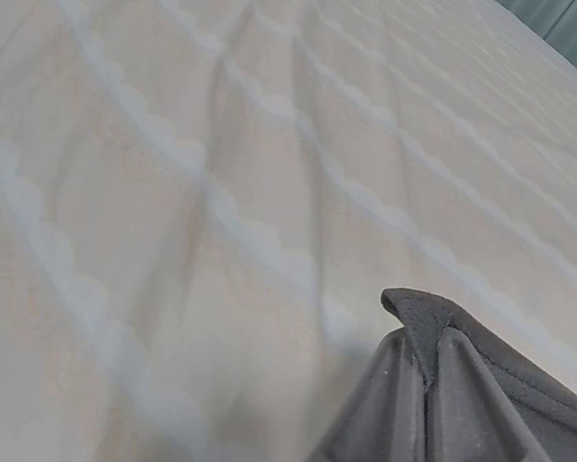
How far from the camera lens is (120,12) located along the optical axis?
0.234 metres

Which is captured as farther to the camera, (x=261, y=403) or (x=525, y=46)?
(x=525, y=46)

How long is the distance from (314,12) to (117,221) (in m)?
0.288

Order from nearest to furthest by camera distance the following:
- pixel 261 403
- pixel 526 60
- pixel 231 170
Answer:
pixel 261 403
pixel 231 170
pixel 526 60

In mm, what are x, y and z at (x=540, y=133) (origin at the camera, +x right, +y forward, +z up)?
(301, 347, 113)

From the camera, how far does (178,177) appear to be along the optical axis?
0.180 metres

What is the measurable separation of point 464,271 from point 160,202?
170 millimetres

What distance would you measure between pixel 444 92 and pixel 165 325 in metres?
0.321

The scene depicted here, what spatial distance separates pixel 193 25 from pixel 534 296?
31.7 centimetres

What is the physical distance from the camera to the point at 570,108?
0.458 metres

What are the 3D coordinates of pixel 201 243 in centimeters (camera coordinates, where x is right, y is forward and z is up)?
(-3.9, 16.9, -0.6)

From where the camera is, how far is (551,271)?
0.218m

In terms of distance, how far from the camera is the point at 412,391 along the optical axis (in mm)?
72

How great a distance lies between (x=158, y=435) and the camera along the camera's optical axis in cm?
12.5

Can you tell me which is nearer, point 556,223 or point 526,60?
point 556,223

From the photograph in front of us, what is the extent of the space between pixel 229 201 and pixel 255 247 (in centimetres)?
2.8

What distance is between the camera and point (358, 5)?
386 mm

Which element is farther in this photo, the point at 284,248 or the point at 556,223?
the point at 556,223

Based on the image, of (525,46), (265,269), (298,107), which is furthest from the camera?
(525,46)

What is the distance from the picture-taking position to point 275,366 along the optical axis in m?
0.148

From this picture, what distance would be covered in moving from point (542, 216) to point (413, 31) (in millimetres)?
296

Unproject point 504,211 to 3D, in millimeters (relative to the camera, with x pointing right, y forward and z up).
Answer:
(165, 243, 10)

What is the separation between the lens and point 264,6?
0.299 m
